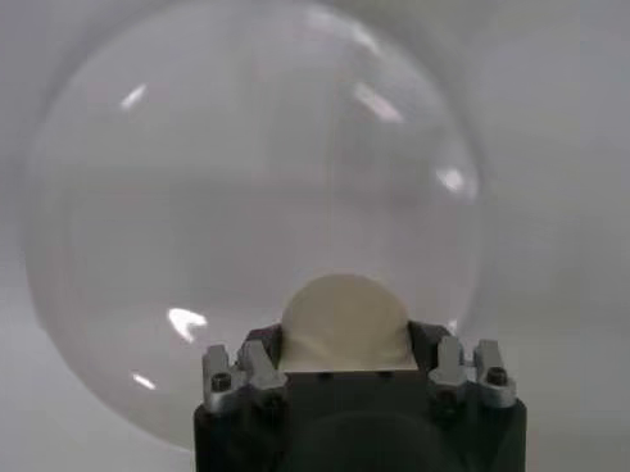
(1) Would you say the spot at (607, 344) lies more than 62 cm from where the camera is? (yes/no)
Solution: No
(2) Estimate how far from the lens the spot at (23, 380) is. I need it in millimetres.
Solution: Close to 300 mm.
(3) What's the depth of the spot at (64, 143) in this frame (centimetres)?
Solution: Roughly 28.5 cm from the viewpoint.
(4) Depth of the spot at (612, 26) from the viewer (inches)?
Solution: The spot at (612, 26) sits about 13.4 in away.
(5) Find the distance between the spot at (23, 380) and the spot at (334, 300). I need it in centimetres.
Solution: ~23.3 cm
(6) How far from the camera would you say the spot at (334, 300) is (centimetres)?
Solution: The camera is 23.2 cm from the spot at (334, 300).
